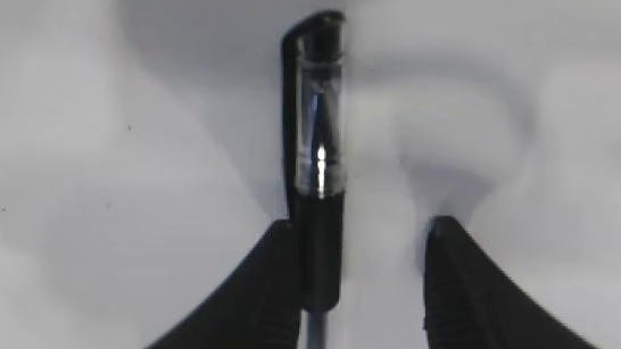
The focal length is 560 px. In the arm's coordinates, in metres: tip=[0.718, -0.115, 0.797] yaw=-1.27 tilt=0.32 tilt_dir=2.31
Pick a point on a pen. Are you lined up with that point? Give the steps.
Pen: pixel (320, 130)
Going straight down, the gripper lands at: (360, 234)
Error right in the picture ≈ -0.007 m
Error up in the picture ≈ 0.028 m
Picture right, in the arm's axes = (cos(yaw), sin(yaw)) = (cos(-1.27), sin(-1.27)) = (0.296, -0.955)
Picture up, in the arm's axes = (-sin(yaw), cos(yaw)) = (0.955, 0.296)
Move = error right × picture right + error up × picture up = -0.007 × (0.296, -0.955) + 0.028 × (0.955, 0.296) = (0.025, 0.015) m
Goal = tip + move = (0.718, -0.115) + (0.025, 0.015) = (0.743, -0.100) m
Distance to move = √(0.025² + 0.015²) = 0.029 m
Lined up (within 0.02 m)? 0.029 ≥ 0.02, so no
